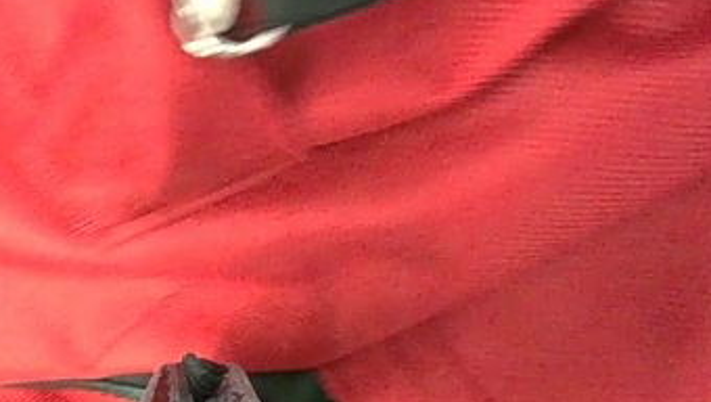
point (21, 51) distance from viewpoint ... 16 centimeters
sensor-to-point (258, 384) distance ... 17 centimeters
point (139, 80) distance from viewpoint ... 15 centimeters
